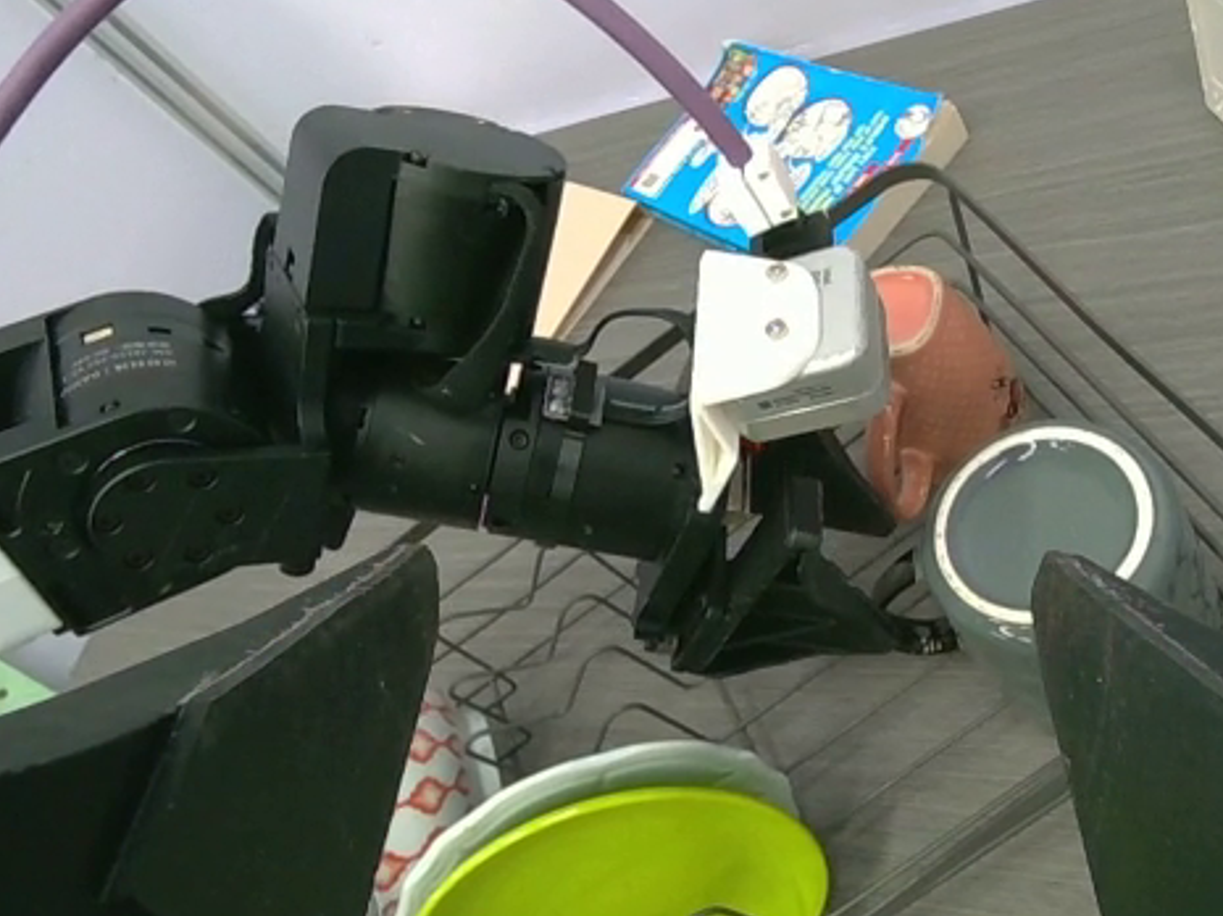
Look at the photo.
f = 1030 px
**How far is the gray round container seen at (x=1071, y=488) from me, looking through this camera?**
approx. 13.1 inches

